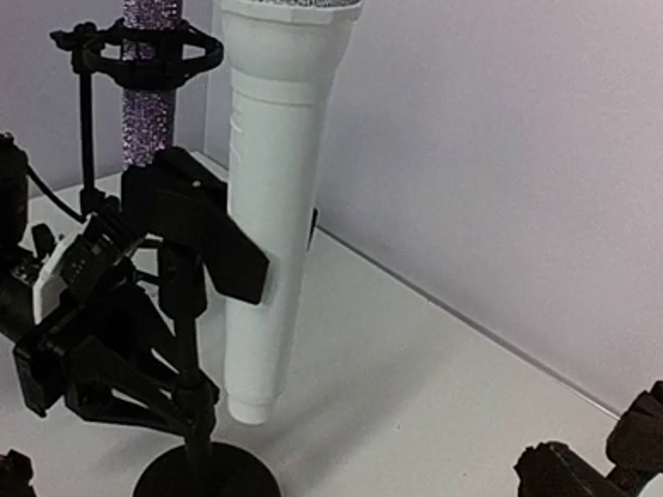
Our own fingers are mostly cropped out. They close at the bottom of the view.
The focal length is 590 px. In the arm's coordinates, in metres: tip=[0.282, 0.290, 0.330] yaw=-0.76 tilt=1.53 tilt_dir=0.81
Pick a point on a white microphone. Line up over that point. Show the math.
White microphone: at (282, 178)
Where the gripper would land: below the image
Offset right in the image: about 0.004 m
Offset up in the image: about 0.134 m
Image right, in the arm's axes = (cos(yaw), sin(yaw)) = (cos(-0.76), sin(-0.76)) = (0.725, -0.689)
Image up, in the arm's axes = (-sin(yaw), cos(yaw)) = (0.689, 0.725)
Move = offset right * image right + offset up * image up = 0.004 * (0.725, -0.689) + 0.134 * (0.689, 0.725) = (0.095, 0.094) m
Goal = tip + move = (0.282, 0.290) + (0.095, 0.094) = (0.377, 0.384) m
Length of the move = sqrt(0.095^2 + 0.094^2) = 0.134 m
Lined up to begin with (within 0.02 m)? 0.134 >= 0.02, so no
